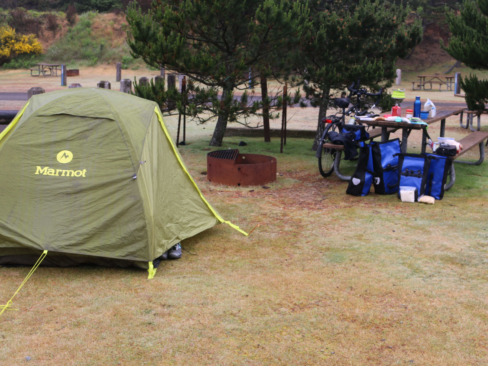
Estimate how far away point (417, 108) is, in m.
8.078
